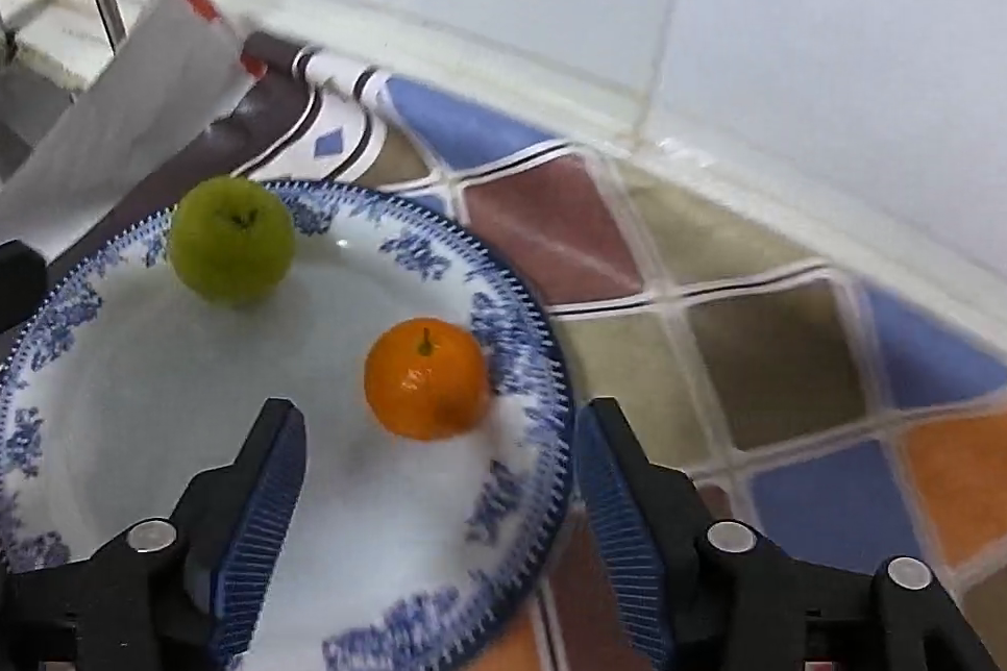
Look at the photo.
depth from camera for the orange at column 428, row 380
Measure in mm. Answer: Approx. 195 millimeters
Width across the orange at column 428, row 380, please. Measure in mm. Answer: Approx. 40 millimeters
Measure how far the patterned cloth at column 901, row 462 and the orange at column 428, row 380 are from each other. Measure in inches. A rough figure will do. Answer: Approx. 8 inches
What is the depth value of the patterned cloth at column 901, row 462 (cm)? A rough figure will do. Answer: Approx. 20 centimeters
